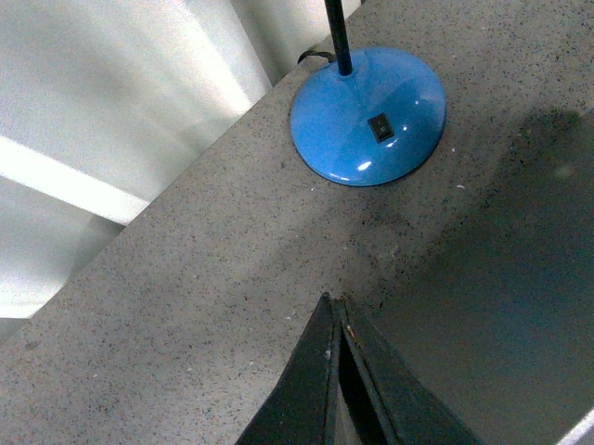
**Question:** distance from the spot at pixel (52, 423) to the spot at pixel (284, 177) (centimetres)? Answer in a sentence.
**Answer:** The actual distance between the spot at pixel (52, 423) and the spot at pixel (284, 177) is close to 31.3 cm.

**Question:** How much distance separates the camera from the spot at pixel (277, 229) (centimetres)? Answer in a sentence.
**Answer:** The camera is separated from the spot at pixel (277, 229) by 33.5 cm.

**Question:** farther from camera: the spot at pixel (284, 177) or the spot at pixel (326, 342)? Answer in a sentence.
**Answer:** As for the spot at pixel (284, 177) and the spot at pixel (326, 342), the farther away is the spot at pixel (284, 177).

**Question:** Find the real distance, not the image one, between the spot at pixel (277, 229) and the spot at pixel (326, 342). (Unit: centimetres) Answer in a sentence.
**Answer:** Taking depth into account, the spot at pixel (277, 229) and the spot at pixel (326, 342) are 26.0 cm apart.

**Question:** depth of the spot at pixel (462, 185)
(Unit: centimetres) Answer in a sentence.
**Answer:** The spot at pixel (462, 185) is at a depth of 30.3 cm.

